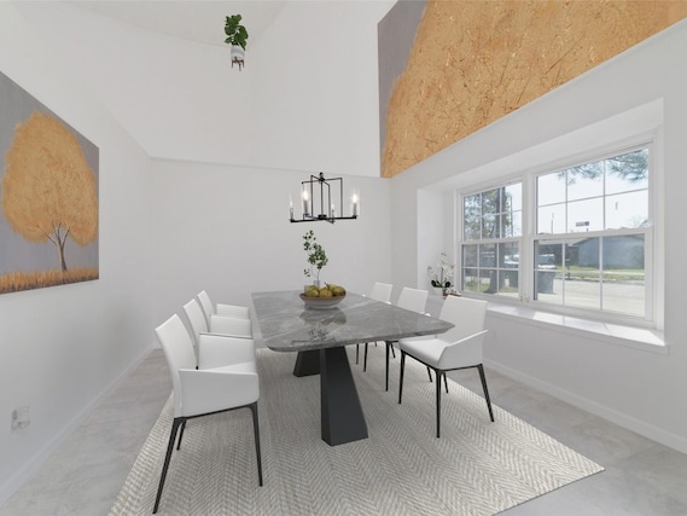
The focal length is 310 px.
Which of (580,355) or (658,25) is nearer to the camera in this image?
(658,25)

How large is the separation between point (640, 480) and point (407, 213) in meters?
3.73

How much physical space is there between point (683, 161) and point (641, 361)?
51.7 inches

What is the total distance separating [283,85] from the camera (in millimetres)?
5330

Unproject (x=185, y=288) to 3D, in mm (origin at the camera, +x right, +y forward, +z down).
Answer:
(-2138, 4209, 410)

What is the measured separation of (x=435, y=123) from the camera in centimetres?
380

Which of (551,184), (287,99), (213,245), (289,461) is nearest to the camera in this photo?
(289,461)

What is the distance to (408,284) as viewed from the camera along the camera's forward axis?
477 cm

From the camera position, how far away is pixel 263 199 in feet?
14.8

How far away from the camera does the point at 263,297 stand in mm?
3345

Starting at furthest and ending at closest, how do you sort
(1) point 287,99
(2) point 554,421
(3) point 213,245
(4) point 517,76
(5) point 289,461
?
(1) point 287,99 > (3) point 213,245 > (4) point 517,76 > (2) point 554,421 > (5) point 289,461

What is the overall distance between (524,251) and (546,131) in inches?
52.3

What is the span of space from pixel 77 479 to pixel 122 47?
5.68 meters

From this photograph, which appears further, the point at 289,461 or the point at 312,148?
the point at 312,148

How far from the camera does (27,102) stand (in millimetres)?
1738

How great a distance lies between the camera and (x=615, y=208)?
2618mm

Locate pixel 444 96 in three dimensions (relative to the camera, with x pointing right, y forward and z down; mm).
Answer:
(1181, 3547, -1876)

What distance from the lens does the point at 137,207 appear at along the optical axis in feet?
11.6

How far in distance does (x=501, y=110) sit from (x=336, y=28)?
10.5ft

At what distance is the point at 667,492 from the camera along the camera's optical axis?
1.54 meters

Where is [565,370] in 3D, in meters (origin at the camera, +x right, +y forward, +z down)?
(1.86, 2.53, 0.94)

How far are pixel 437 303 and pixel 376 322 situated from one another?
7.55 ft

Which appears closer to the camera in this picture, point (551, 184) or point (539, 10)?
point (539, 10)
